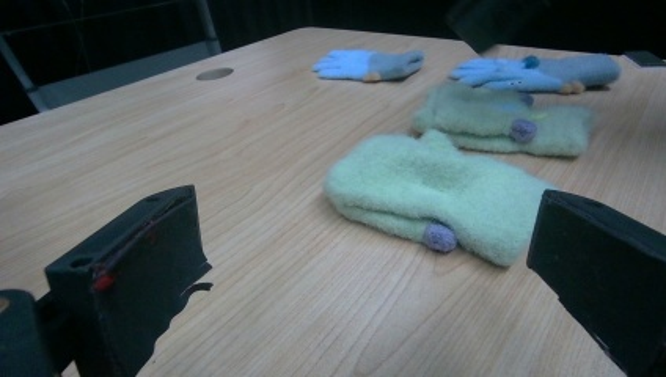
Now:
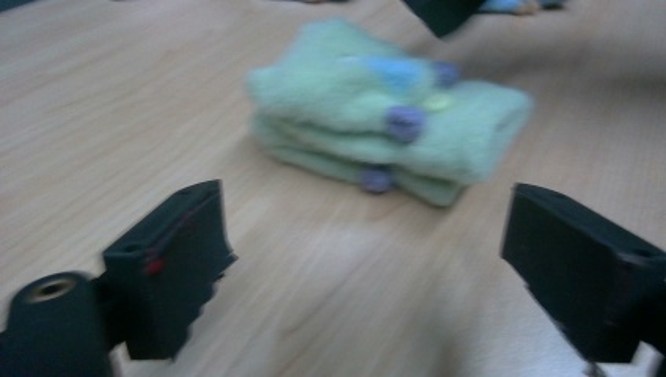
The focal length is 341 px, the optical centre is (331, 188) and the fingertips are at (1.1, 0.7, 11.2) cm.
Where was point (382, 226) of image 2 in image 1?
[448, 281]
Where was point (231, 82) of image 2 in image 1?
[302, 148]
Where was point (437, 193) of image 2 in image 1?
[501, 253]
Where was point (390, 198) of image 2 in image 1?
[454, 256]
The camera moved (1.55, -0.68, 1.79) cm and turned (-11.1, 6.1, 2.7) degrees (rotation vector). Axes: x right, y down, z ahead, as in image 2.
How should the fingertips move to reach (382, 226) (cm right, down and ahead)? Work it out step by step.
In image 1: (448, 281)
Lens distortion: small
Corrected for the turn = (448, 281) rotated by (11.1, -6.1, -2.7) degrees = (408, 207)
Disparity in x = 408 − 382 = 26 px
Pixels from centre = 408 − 331 = 77 px
Depth = (focal length × move right − pixels from centre × move ahead) / disparity = (341 × 1.55 − 77 × 1.79) / 26 = (528.55 − 137.83) / 26 = 390.72 / 26 = 15.0 cm
Right of the camera = (x − centre x) × depth / focal length = (382 − 331) × 15.0 / 341 = 2.2 cm
Down from the camera = (y − centre y) × depth / focal length = (226 − 188) × 15.0 / 341 = 1.7 cm
From the fingertips = (right, down, depth) − fingertips = (2.2, 1.7, 15.0) − (1.1, 0.7, 11.2) = (1.1, 1.0, 3.8) cm
Between the fingers? no
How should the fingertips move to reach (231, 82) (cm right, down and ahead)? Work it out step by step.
In image 1: (302, 148)
Lens distortion: small
Corrected for the turn = (302, 148) rotated by (11.1, -6.1, -2.7) degrees = (259, 80)
Disparity in x = 259 − 231 = 28 px
Pixels from centre = 259 − 331 = -72 px
Depth = (focal length × move right − pixels from centre × move ahead) / disparity = (341 × 1.55 − (-72) × 1.79) / 28 = (528.55 − (-128.88)) / 28 = 657.43 / 28 = 23.5 cm
Right of the camera = (x − centre x) × depth / focal length = (231 − 331) × 23.5 / 341 = -6.9 cm
Down from the camera = (y − centre y) × depth / focal length = (82 − 188) × 23.5 / 341 = -7.3 cm
From the fingertips = (right, down, depth) − fingertips = (-6.9, -7.3, 23.5) − (1.1, 0.7, 11.2) = (-8.0, -8.0, 12.3) cm
Between the fingers? no
